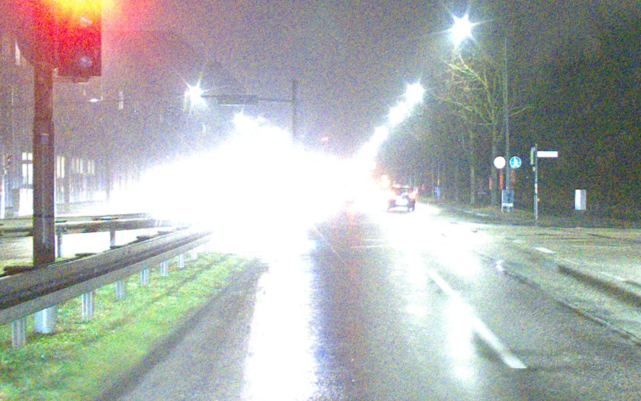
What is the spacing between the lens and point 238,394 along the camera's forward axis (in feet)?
24.0

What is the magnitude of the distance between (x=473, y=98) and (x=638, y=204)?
1121cm

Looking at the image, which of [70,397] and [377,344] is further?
[377,344]

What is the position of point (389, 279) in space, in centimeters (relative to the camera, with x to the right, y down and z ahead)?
(117, 127, 1590)

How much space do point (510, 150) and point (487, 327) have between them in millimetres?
42974

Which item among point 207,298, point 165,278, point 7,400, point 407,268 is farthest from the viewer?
point 407,268

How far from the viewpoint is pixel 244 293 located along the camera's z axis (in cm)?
1390

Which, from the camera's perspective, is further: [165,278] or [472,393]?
[165,278]

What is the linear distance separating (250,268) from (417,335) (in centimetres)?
672

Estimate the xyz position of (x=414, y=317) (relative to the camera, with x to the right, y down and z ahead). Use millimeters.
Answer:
(1145, 1353, 11425)

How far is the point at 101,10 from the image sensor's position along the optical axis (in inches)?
343

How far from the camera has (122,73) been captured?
8818mm

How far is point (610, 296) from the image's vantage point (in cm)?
1337

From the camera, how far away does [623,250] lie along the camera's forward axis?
21493 mm

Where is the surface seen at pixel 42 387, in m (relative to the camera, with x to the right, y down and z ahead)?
(-1.83, 1.18, 6.34)

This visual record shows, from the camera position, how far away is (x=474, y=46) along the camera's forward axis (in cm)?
5601

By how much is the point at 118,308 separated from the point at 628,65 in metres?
64.4

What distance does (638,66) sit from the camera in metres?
68.8

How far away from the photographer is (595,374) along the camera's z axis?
8.01 metres

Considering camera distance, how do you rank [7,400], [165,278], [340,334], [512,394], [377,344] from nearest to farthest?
1. [7,400]
2. [512,394]
3. [377,344]
4. [340,334]
5. [165,278]

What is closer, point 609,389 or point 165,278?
point 609,389

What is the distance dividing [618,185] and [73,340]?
56101 millimetres

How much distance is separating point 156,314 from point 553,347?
4.09 metres
